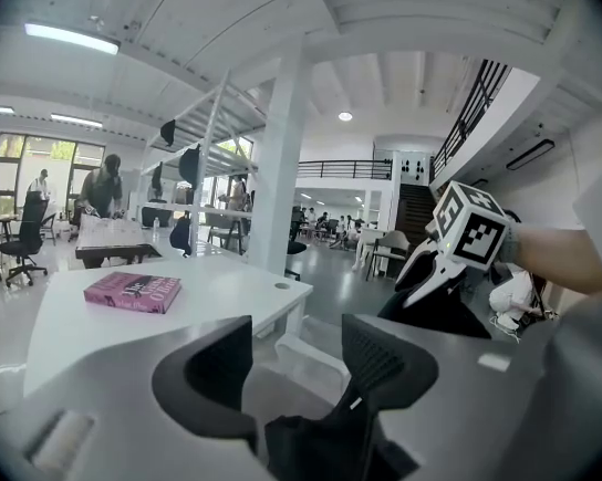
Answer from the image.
1. What's the depth of the spot at pixel column 343, row 242 in this frame? A rough figure will do.
5.8 m.
2. What's the camera's distance to the spot at pixel column 353, row 112? A rough figure will do.
6.1 m.
3. Distance of the spot at pixel column 357, row 136 from the lens? A rough figure will do.
6.3 m.
